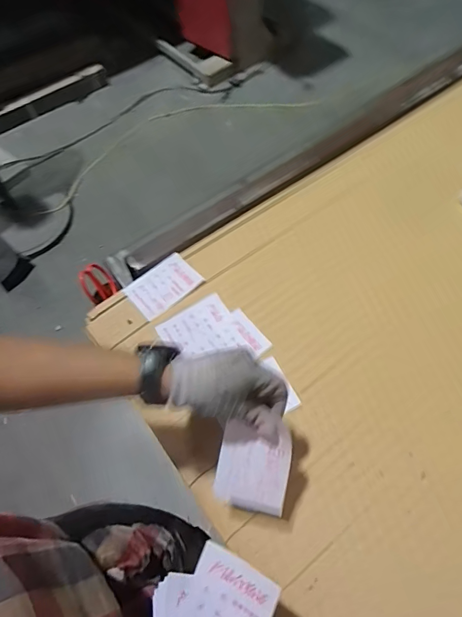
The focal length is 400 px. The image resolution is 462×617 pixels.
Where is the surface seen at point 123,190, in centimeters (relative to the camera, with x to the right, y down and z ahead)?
(-56.9, -62.3, 211.4)

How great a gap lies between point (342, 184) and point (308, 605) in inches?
23.99

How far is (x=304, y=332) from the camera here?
56.9 cm

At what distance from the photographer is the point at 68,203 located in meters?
1.805

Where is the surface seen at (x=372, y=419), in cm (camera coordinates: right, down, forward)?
(17.9, 14.0, 50.6)

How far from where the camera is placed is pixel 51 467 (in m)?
1.474

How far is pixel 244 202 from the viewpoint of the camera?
68.1 cm

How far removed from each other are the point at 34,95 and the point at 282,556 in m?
2.397

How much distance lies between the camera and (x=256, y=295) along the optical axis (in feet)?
1.980

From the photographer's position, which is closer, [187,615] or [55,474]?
[187,615]

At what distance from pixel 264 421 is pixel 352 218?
40.3 cm

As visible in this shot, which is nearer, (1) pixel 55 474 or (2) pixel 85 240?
(1) pixel 55 474

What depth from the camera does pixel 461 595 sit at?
0.413 m

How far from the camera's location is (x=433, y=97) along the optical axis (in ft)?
2.631

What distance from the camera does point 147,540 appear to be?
0.508m

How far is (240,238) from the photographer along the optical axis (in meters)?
0.656

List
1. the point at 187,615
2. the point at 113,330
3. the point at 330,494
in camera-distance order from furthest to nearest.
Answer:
the point at 113,330, the point at 330,494, the point at 187,615

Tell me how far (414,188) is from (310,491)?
1.715 feet

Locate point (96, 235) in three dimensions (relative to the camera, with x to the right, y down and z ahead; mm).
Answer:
(-715, -390, 2134)

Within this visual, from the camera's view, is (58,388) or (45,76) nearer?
(58,388)

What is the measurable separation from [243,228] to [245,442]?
1.195 feet

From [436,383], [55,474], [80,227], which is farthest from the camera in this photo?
[80,227]

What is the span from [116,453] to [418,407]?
129.6cm
